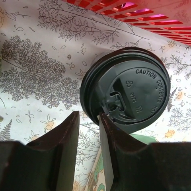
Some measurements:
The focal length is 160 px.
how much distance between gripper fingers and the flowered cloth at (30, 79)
12.2 cm
